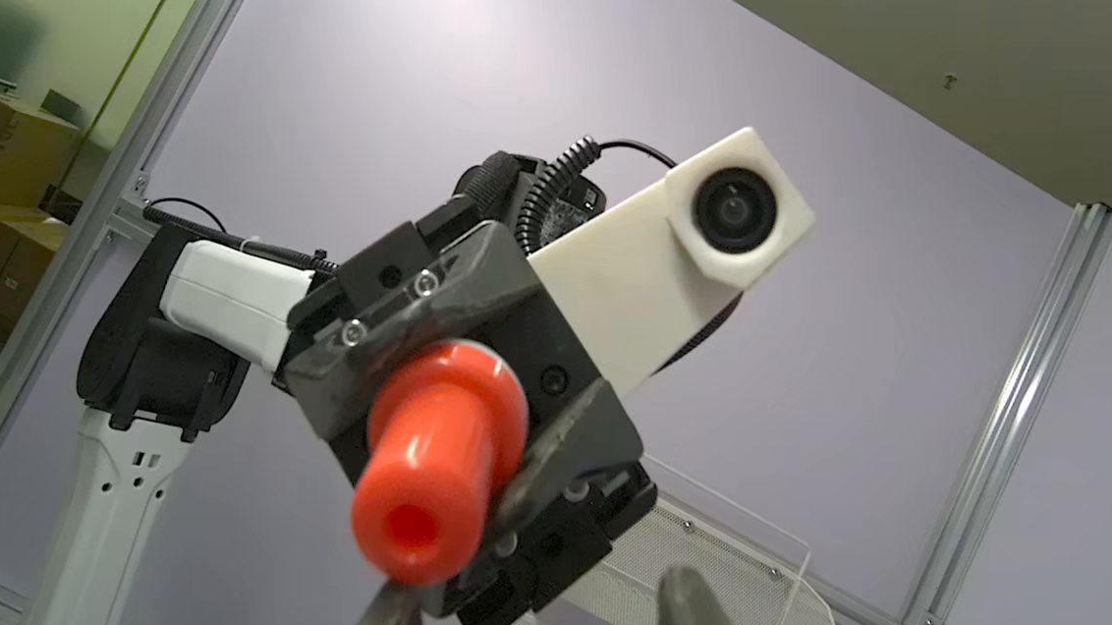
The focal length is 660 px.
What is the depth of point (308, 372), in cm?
15.0
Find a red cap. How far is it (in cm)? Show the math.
Position in the image: (446, 430)
Opposite edges: (379, 568), (488, 350)
Size in the image = sqrt((488 - 379)^2 + (568 - 350)^2) = 244 px
Real size ≈ 3.4 cm
Depth = focal length * real size / size in the image = 660 * 3.4 / 244 = 9.2 cm
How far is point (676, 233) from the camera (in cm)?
18.6
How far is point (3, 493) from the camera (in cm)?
69.2
